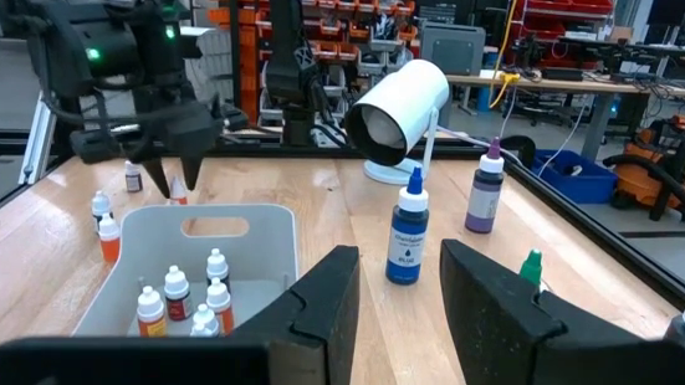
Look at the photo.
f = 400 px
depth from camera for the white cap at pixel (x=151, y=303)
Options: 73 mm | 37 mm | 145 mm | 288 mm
288 mm

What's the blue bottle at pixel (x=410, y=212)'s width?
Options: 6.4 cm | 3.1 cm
3.1 cm

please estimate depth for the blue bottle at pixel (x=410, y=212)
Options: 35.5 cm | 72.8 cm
35.5 cm

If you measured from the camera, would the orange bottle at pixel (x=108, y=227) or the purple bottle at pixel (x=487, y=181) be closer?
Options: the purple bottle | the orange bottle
the orange bottle

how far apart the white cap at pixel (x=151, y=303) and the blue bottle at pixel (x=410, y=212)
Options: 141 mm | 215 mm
215 mm

